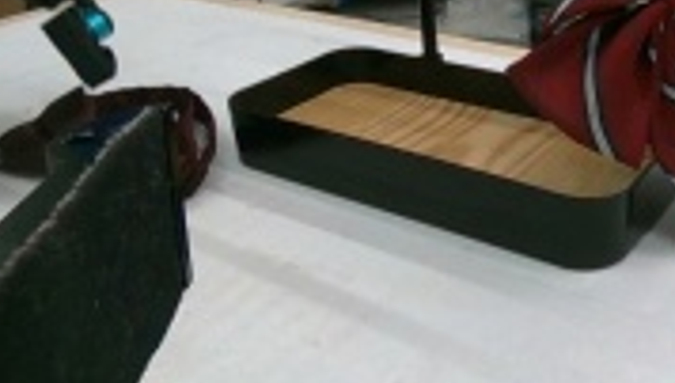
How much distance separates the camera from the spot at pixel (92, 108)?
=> 426mm
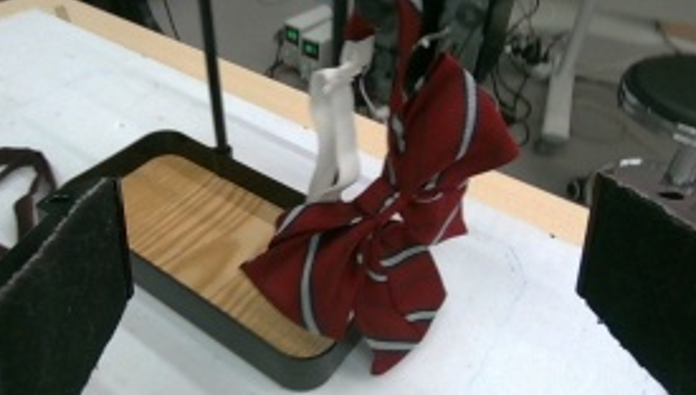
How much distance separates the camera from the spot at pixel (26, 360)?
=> 64mm
